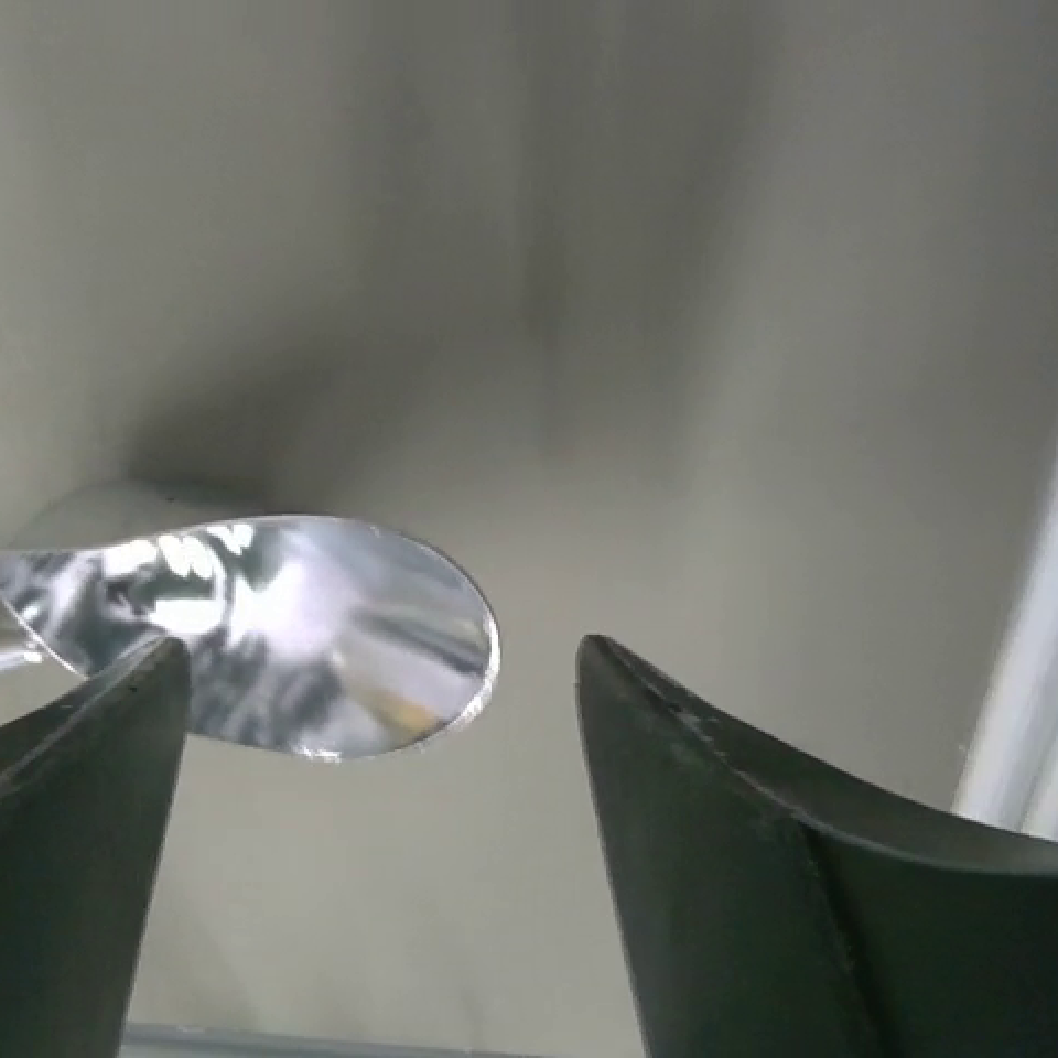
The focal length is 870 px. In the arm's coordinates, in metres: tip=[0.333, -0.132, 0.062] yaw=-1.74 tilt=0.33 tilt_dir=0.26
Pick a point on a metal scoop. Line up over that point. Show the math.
Metal scoop: at (294, 629)
Where the gripper would land: (406, 549)
Offset right in the image ≈ -0.022 m
Offset up in the image ≈ -0.018 m
Image right, in the arm's axes = (cos(yaw), sin(yaw)) = (cos(-1.74), sin(-1.74)) = (-0.168, -0.986)
Image up, in the arm's axes = (-sin(yaw), cos(yaw)) = (0.986, -0.168)
Move = offset right × image right + offset up × image up = -0.022 × (-0.168, -0.986) + (-0.018) × (0.986, -0.168) = (-0.014, 0.025) m
New position = tip + move = (0.333, -0.132) + (-0.014, 0.025) = (0.319, -0.107) m
Distance to move = √((-0.014)² + 0.025²) = 0.029 m
Already lined up (within 0.02 m)? 0.029 ≥ 0.02, so no
